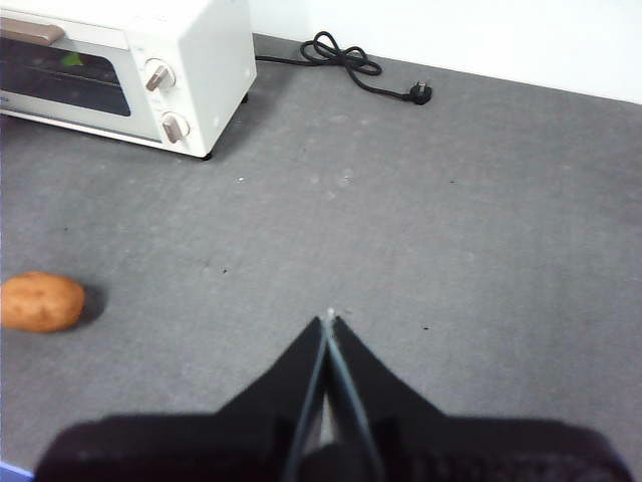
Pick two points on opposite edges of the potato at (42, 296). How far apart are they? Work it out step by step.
True size ~ 6.1 cm
Edges: (42, 272), (42, 330)
Size in pixels = 330 - 272 = 58 px
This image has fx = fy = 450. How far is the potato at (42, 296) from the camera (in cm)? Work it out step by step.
Depth = focal length * true size / size in pixels = 450 * 6.1 / 58 = 47.3 cm
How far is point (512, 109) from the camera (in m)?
0.775
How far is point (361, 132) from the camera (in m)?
0.723
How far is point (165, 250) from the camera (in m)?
0.568
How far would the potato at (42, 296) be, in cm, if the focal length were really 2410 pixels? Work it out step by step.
Depth = focal length * true size / size in pixels = 2410 * 6.1 / 58 = 253.5 cm
